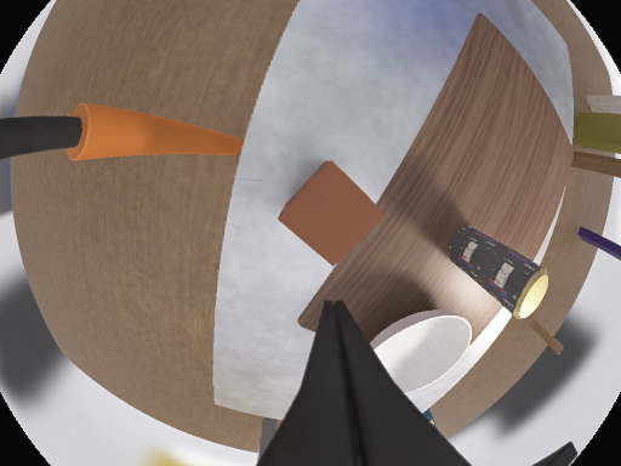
measured depth of the surface at [121, 323]: 1293 millimeters
farther one between the can at pixel [499, 271] and the bowl at pixel [422, 347]: the bowl
real distance the bowl at pixel [422, 347] to the can at pixel [499, 271]: 215 millimeters
depth offset the surface at [221, 73] relative to the cube at pixel [330, 212]: 616 millimeters
